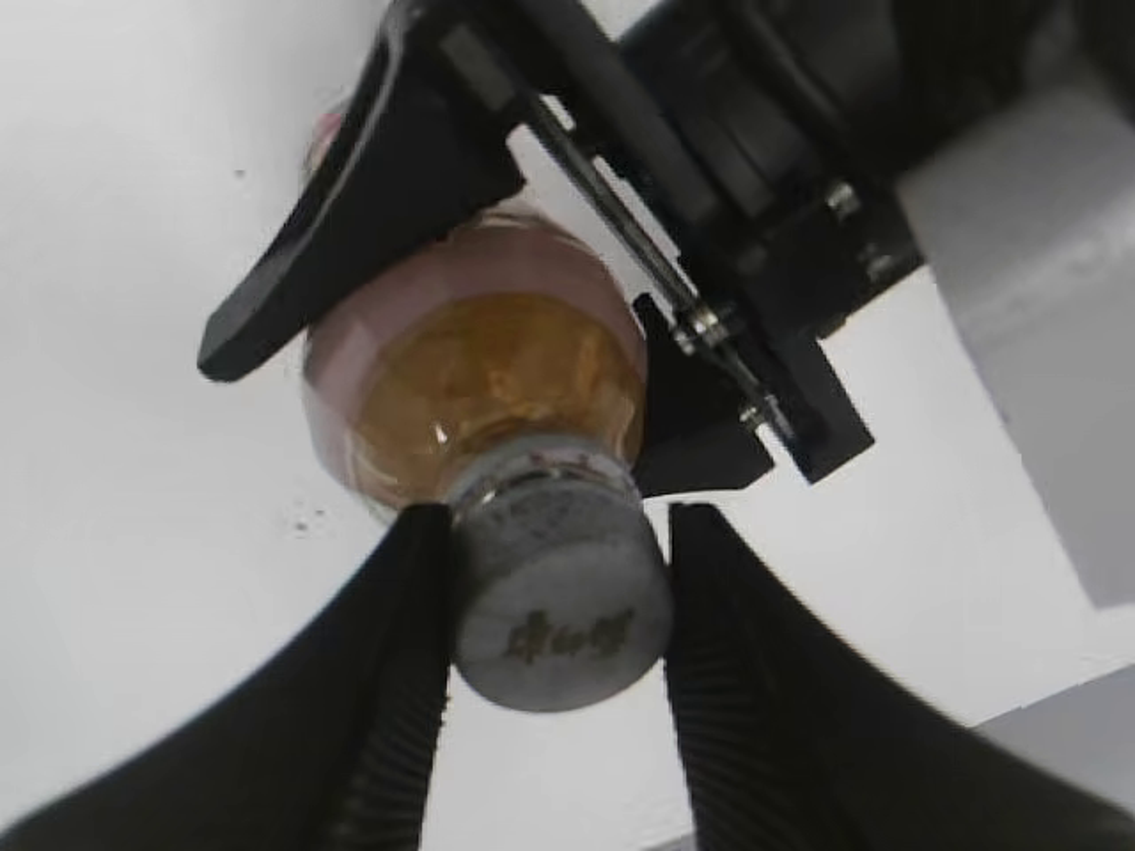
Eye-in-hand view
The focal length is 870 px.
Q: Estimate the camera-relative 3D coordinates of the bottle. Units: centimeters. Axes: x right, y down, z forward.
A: (-1.5, -0.1, 13.1)
